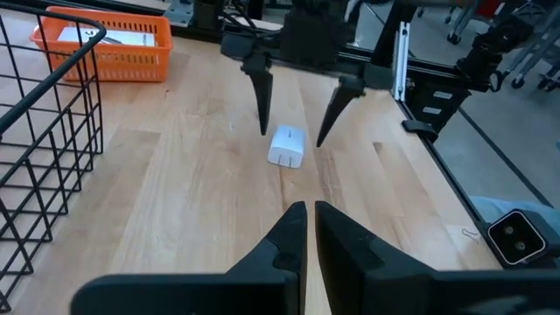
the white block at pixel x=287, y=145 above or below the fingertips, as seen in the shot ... above
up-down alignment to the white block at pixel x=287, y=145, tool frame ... down by 4 centimetres
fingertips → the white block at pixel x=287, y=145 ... 21 centimetres
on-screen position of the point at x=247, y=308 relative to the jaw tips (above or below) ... below
